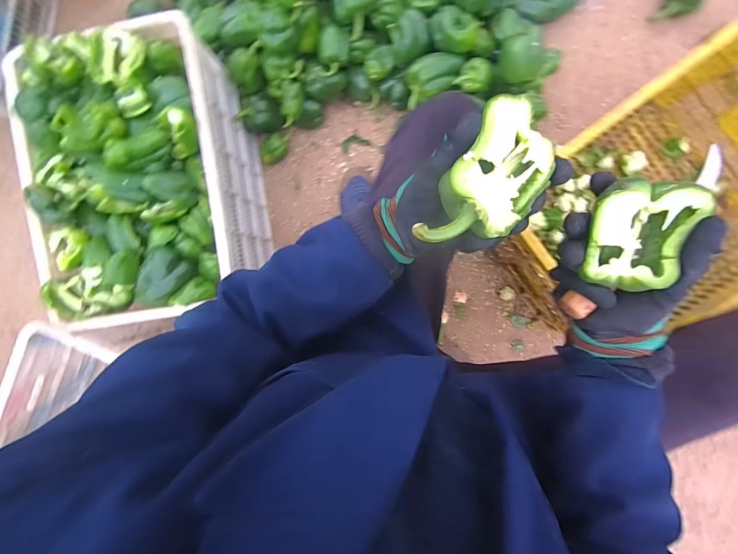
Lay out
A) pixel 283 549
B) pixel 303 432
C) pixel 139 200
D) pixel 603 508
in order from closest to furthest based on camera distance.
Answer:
pixel 283 549 < pixel 303 432 < pixel 603 508 < pixel 139 200

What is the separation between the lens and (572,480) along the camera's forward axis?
1.032 feet

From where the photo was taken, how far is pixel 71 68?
1.890 feet

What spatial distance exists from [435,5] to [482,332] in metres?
0.694

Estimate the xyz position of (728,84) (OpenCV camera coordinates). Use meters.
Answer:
(0.648, -0.346, 0.617)

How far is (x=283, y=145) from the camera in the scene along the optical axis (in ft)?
2.652

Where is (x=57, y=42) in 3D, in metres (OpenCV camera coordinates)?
(-0.520, -0.391, 0.573)

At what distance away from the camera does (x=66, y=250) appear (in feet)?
2.081

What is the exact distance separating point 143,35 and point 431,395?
74.0cm

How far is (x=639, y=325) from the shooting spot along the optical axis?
0.994 ft

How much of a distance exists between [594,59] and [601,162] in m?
0.250

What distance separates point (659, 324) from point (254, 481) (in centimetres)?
33.7

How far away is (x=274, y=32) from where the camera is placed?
25.59 inches

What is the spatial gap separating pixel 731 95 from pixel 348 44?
2.371 ft

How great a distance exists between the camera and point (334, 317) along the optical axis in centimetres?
35.9

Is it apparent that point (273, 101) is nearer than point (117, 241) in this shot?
No

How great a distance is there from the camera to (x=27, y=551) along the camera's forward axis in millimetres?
126

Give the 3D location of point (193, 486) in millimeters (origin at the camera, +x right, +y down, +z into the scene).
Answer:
(-78, 93, 152)

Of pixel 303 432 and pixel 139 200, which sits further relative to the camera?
pixel 139 200

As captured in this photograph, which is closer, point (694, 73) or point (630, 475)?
point (630, 475)

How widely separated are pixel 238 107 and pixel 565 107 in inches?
29.02

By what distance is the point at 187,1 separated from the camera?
2.495ft

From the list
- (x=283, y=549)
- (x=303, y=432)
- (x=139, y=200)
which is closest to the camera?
(x=283, y=549)
